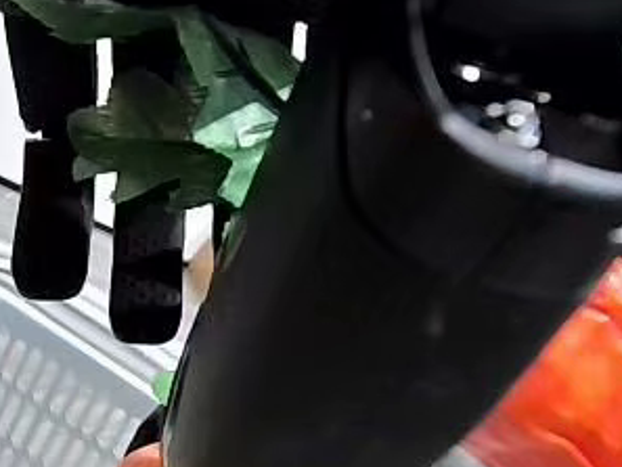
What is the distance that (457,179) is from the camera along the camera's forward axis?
5.2 centimetres

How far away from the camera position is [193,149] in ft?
0.340

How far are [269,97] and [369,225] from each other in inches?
1.91

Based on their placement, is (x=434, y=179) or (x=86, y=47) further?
(x=86, y=47)

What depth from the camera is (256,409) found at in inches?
2.84

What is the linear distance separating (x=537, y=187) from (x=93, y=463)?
48.4 centimetres

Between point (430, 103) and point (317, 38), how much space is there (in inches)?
0.57

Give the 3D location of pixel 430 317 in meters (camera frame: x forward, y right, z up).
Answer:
(0.061, 0.010, -0.007)

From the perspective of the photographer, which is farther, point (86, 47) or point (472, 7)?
point (86, 47)

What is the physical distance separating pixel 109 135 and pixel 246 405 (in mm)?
55

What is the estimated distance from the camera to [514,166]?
2.01 inches

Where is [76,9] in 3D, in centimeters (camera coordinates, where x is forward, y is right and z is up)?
(9.4, -3.7, 3.5)

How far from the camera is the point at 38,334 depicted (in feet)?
1.510

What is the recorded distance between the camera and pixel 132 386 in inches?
18.12

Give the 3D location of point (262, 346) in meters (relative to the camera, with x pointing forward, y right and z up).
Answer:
(0.068, -0.005, -0.012)

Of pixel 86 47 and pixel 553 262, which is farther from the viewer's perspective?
pixel 86 47

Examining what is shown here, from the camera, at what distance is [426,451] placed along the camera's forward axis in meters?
0.074

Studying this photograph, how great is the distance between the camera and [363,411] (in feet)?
0.227

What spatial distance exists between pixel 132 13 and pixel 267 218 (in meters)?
0.048

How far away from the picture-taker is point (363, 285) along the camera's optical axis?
6.0cm
